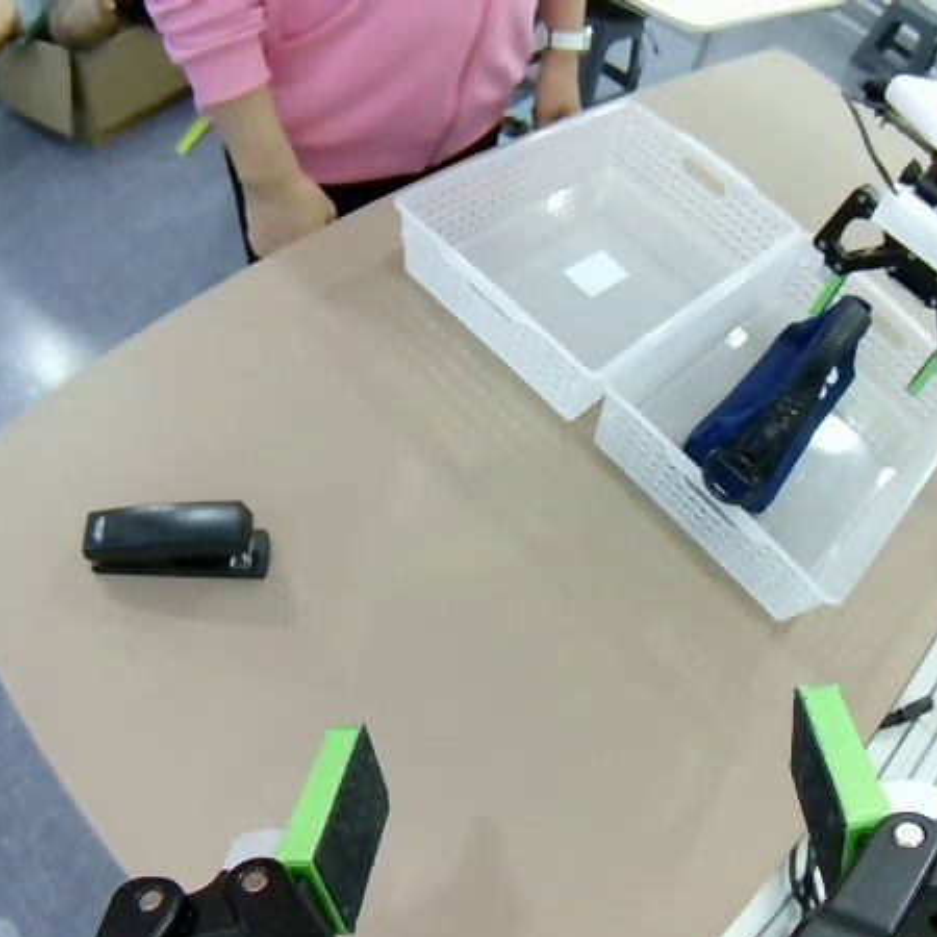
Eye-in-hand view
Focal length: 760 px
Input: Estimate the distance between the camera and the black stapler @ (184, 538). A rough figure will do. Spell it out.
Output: forty-two centimetres
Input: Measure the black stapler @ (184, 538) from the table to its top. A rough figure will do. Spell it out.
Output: six centimetres
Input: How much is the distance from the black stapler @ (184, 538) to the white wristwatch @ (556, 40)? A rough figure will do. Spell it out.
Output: seventy-two centimetres
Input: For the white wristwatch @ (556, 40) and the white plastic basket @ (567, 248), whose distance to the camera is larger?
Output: the white wristwatch
